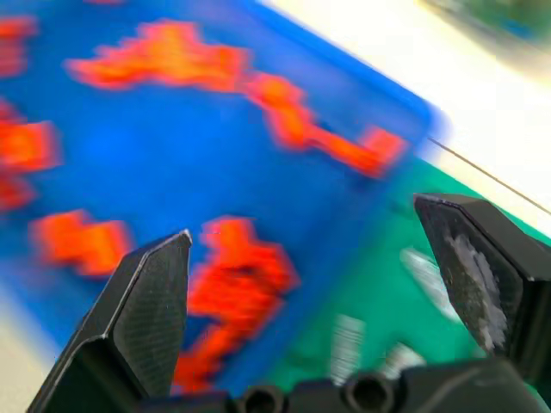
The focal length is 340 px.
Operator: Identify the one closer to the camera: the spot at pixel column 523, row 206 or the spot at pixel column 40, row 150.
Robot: The spot at pixel column 40, row 150.
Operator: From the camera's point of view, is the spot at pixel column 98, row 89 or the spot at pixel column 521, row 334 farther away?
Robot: The spot at pixel column 98, row 89.
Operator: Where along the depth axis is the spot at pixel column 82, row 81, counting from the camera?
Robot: 10 in.
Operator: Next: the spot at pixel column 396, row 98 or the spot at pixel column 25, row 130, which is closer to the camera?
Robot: The spot at pixel column 25, row 130.
